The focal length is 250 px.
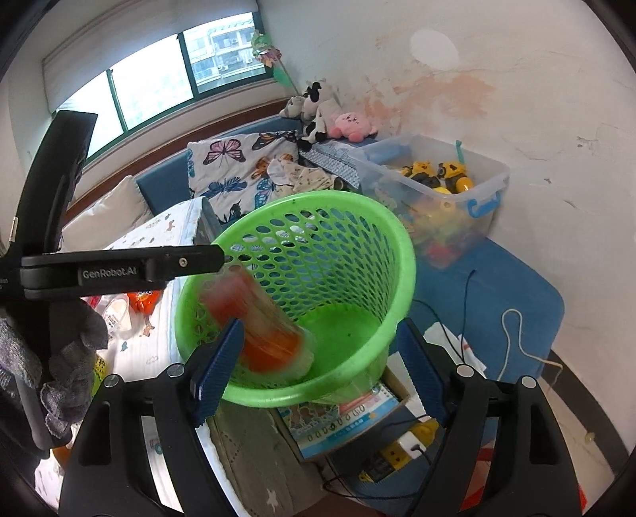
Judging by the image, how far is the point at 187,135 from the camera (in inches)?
49.42

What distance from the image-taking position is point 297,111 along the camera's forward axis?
1176mm

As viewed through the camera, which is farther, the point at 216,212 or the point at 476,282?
the point at 216,212

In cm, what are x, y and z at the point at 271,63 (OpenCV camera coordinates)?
(-29.6, -117.8, 112.7)

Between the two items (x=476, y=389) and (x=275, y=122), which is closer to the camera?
(x=476, y=389)

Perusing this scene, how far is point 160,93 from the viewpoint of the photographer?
135.6cm

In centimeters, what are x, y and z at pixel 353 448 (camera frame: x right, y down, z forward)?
(5.6, 31.9, 31.3)

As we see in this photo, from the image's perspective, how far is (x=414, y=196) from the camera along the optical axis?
0.56 m

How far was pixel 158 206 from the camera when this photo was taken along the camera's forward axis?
110.9 cm

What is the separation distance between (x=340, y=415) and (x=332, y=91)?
1.31m

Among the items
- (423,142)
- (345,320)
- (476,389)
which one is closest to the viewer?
(476,389)

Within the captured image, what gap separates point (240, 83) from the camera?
159.4 centimetres

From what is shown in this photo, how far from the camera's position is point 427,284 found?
58.8 centimetres

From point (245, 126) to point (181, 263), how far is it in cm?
136.8

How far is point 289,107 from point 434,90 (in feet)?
2.75

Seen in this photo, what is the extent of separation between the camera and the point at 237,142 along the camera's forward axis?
1.09m

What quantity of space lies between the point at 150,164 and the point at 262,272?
1.44 metres
